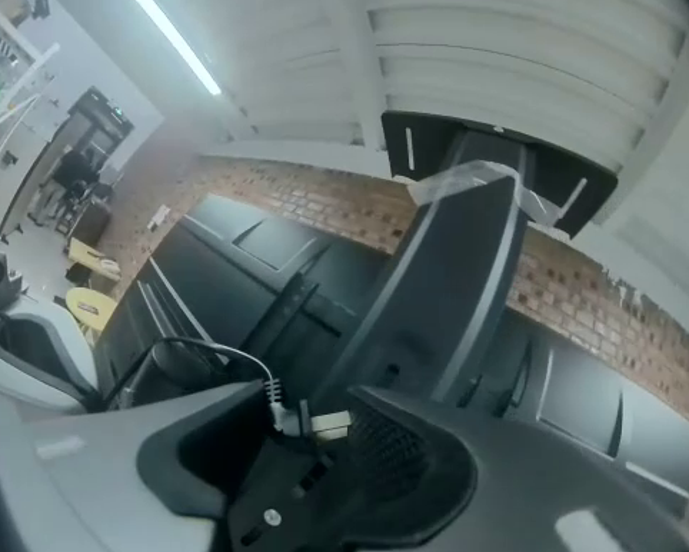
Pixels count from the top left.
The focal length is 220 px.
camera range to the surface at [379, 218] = 112.7 centimetres.
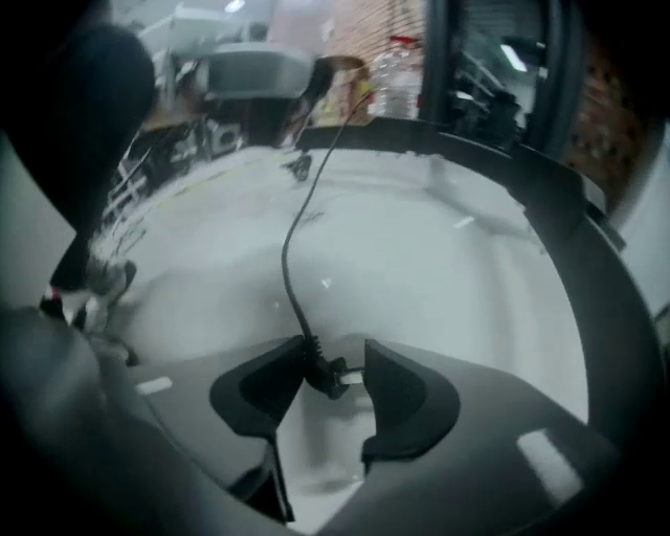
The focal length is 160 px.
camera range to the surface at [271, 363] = 6.6 centimetres.
